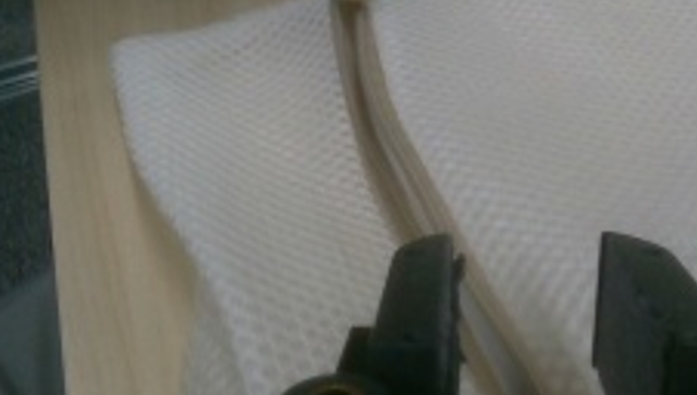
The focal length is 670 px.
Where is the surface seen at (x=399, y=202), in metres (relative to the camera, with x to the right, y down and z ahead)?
(0.014, 0.001, 0.178)

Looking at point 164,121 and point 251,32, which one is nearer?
point 164,121

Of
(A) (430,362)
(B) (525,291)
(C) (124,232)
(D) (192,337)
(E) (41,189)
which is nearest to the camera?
(A) (430,362)

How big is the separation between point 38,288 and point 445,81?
168mm

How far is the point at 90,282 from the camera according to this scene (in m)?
0.196

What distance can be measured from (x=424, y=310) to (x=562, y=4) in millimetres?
169

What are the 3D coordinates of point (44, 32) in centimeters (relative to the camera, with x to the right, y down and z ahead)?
(-10.5, -5.8, 26.3)

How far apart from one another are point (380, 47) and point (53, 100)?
0.110 metres

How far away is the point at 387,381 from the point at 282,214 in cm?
11.4

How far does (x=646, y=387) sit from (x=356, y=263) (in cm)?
10.1

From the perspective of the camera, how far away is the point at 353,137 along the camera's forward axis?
0.644 ft

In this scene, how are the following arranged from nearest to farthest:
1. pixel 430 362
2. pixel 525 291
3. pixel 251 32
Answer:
pixel 430 362 < pixel 525 291 < pixel 251 32

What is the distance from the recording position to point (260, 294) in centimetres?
16.9

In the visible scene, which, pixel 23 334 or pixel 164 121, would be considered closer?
pixel 164 121

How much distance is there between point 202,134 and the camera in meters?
0.206

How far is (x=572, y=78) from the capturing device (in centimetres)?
19.5

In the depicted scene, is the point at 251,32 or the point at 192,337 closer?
the point at 192,337

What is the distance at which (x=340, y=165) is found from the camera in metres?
0.192

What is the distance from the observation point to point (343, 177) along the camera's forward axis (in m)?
0.189

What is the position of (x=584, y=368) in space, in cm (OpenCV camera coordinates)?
(5.0, 3.7, 13.5)

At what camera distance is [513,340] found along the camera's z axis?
0.143 metres

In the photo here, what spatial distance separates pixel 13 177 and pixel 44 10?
909mm

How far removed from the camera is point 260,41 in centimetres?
23.0
